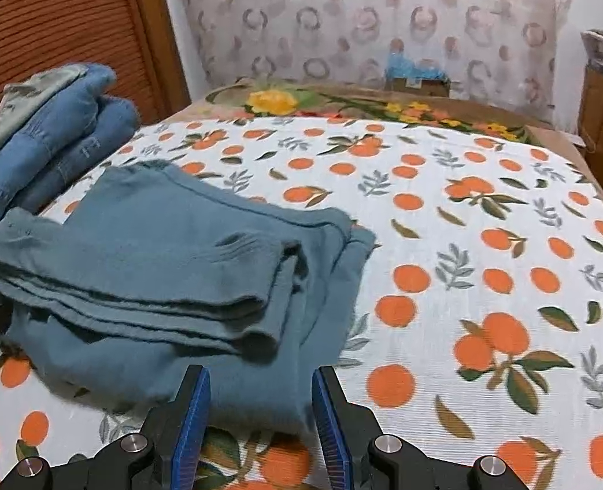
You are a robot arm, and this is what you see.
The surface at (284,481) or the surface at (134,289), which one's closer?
the surface at (284,481)
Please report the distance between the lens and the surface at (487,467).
6.5 centimetres
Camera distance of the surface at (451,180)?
26.3 centimetres
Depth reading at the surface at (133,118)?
40.4 centimetres
